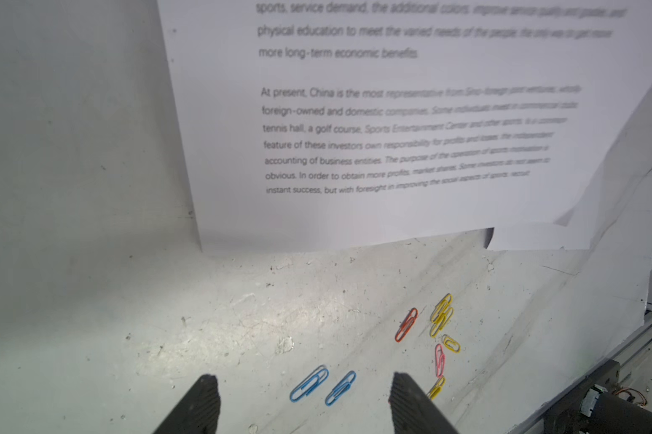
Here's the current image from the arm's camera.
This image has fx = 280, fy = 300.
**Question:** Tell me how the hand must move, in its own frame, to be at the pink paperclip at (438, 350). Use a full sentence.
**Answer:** It's 11.9 cm to the right, 10.7 cm down and 10.7 cm forward in the gripper's frame.

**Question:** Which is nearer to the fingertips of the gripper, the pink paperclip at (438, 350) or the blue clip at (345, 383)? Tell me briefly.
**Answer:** The blue clip is the nearer one.

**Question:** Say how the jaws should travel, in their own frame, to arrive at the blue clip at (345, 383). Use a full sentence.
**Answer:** Shift 3.4 cm to the right, 9.2 cm down and 6.7 cm forward.

